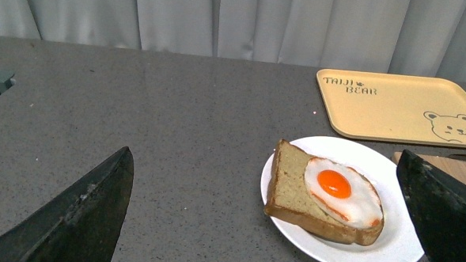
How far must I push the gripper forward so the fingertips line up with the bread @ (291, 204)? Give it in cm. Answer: 16.3
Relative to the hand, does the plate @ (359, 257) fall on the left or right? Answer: right
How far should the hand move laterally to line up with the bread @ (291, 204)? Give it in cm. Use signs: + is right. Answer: 5.3
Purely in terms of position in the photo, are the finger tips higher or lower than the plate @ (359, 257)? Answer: higher
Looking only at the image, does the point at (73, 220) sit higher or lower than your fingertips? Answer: lower
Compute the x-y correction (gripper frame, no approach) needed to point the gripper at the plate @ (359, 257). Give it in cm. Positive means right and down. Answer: [12.4, 24.5]
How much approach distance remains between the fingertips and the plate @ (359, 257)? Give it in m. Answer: 0.126
